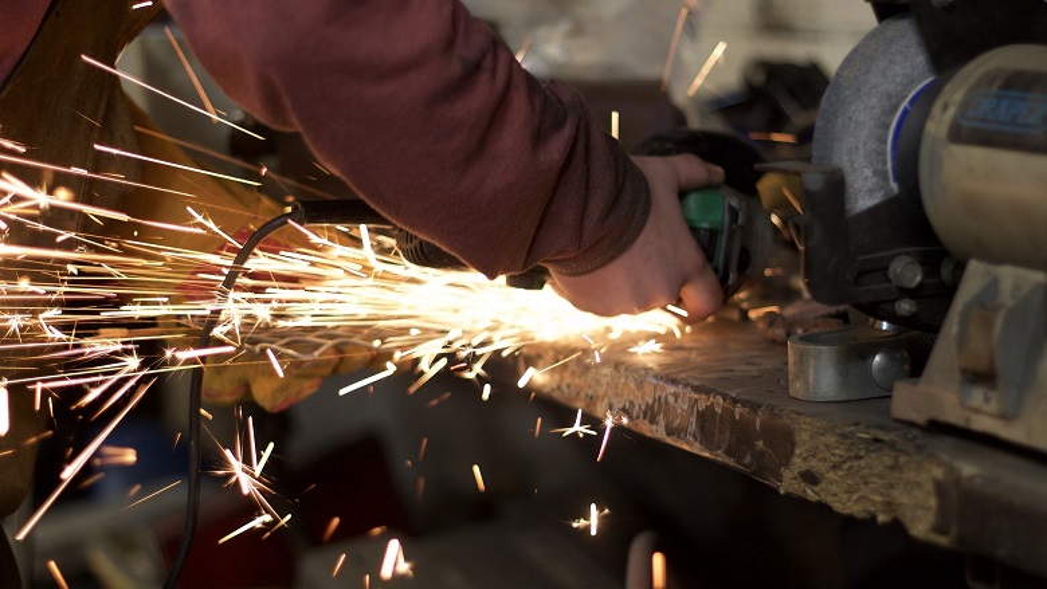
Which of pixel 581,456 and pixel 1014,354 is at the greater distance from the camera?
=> Pixel 581,456.
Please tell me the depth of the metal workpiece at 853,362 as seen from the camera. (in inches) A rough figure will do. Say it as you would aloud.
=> Forty-two inches.
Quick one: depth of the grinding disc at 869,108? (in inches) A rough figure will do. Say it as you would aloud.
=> Forty-one inches.
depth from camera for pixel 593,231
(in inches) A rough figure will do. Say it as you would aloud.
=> Forty-six inches.
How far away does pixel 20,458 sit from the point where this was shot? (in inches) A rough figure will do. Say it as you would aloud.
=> Fifty-two inches.
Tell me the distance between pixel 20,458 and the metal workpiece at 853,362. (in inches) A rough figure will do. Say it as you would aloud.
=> Twenty-eight inches.
